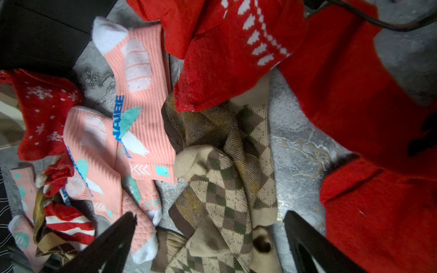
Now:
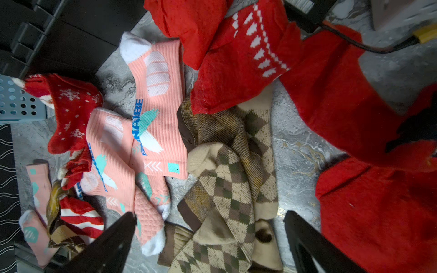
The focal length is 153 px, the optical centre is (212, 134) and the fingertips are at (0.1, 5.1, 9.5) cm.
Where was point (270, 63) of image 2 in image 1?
[267, 48]
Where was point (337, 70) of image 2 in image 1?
[347, 53]
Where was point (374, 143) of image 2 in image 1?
[393, 142]
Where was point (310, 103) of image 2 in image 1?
[314, 95]
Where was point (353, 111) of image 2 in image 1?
[365, 104]
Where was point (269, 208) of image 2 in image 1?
[268, 213]
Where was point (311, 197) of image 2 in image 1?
[315, 201]
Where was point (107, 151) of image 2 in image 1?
[89, 155]
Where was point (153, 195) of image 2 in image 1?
[142, 200]
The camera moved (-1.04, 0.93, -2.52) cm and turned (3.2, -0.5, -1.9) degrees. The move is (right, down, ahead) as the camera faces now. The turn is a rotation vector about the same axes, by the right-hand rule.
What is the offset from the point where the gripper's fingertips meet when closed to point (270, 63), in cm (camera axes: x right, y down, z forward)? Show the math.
Match in image 1: (267, 48)
Lens distortion: small
With the camera's turn undone = (267, 48) rotated by (-3.2, 0.5, 1.9) degrees = (270, 60)
Shift in y = 60 - 63 = -3 px, too small to triangulate
Depth by eye ≈ 15.8 cm
Right of the camera ≈ 6.0 cm
Down from the camera ≈ -6.8 cm
Offset = (right, down, depth) - fingertips = (6.0, -6.8, 15.8) - (0.1, 5.1, 9.5) = (5.9, -11.9, 6.3) cm
Between the fingers? no
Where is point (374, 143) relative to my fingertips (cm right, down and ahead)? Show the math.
Match in image 1: (393, 142)
Lens distortion: small
With the camera's turn undone = (393, 142) rotated by (-3.2, 0.5, 1.9) degrees = (397, 157)
Shift in x = 397 - 374 = 23 px
Pixels from centre = 397 - 212 = 185 px
Depth = (focal length × move right - pixels from centre × move ahead) / shift = (153 × (-1.04) - 185 × (-2.52)) / 23 = (-159.12 - (-466.2)) / 23 = 307.08 / 23 = 13.4 cm
Right of the camera = (x - centre x) × depth / focal length = (374 - 212) × 13.4 / 153 = 14.2 cm
Down from the camera = (y - centre y) × depth / focal length = (143 - 134) × 13.4 / 153 = 0.8 cm
Offset = (right, down, depth) - fingertips = (14.2, 0.8, 13.4) - (0.1, 5.1, 9.5) = (14.1, -4.3, 3.9) cm
Between the fingers? no
